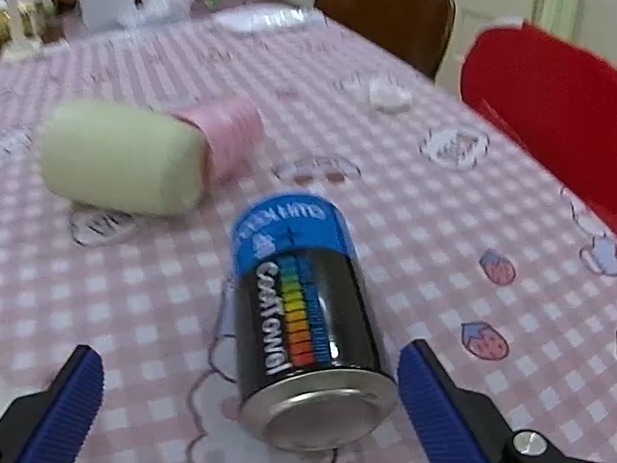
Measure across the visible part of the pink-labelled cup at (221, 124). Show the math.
Physical span ≈ 5.0 cm
Endpoints: (209, 102), (241, 162)
Span in pixels = √((241 − 209)² + (162 − 102)²) = 68 px
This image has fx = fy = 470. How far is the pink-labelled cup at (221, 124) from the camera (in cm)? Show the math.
Depth = focal length × physical span ÷ span in pixels = 470 × 5.0 ÷ 68 = 34.6 cm
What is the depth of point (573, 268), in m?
0.271
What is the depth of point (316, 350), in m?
0.159
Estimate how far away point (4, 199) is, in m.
0.345
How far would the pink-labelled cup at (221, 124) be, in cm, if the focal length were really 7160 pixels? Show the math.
Depth = focal length × physical span ÷ span in pixels = 7160 × 5.0 ÷ 68 = 526.5 cm
